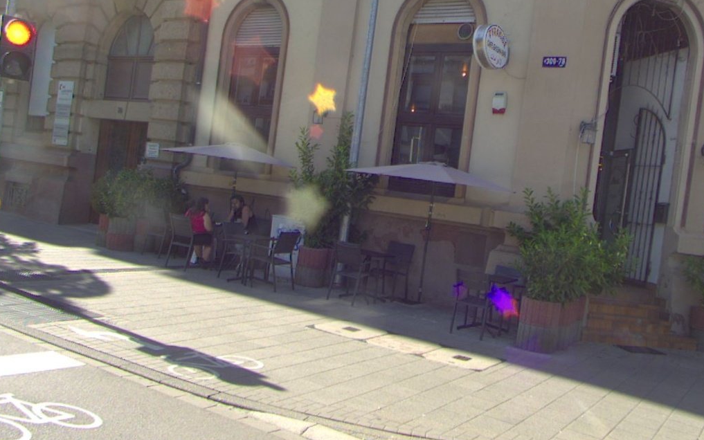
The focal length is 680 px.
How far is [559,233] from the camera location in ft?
31.3

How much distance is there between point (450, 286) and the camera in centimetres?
1081

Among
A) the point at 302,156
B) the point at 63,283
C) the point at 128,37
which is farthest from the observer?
the point at 128,37

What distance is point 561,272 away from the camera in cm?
851

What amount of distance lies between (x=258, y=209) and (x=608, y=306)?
660 centimetres

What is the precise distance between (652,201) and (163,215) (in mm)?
8408

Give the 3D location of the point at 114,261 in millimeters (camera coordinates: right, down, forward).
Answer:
(-3959, 673, 11658)

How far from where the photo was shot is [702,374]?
27.1 feet

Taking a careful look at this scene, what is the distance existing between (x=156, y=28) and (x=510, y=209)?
9148 millimetres

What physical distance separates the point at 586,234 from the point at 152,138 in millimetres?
9468

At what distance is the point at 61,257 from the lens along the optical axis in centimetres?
1153

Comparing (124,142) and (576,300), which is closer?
(576,300)

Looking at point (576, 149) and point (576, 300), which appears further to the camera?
point (576, 149)

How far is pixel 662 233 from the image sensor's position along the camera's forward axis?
10.5 meters

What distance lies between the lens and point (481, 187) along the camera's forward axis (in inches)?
387

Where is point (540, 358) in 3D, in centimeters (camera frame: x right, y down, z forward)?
(222, 157, 795)

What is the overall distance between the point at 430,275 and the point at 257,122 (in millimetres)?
4938

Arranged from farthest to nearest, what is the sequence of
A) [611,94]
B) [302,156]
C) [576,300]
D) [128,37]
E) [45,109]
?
[45,109] > [128,37] > [302,156] > [611,94] > [576,300]

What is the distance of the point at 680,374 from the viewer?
8.15m

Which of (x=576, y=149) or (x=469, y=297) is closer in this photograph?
(x=576, y=149)

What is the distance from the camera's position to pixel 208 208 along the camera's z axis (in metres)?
11.6

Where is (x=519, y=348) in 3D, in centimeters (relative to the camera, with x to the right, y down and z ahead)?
(207, 152, 834)

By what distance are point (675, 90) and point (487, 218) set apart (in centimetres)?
363
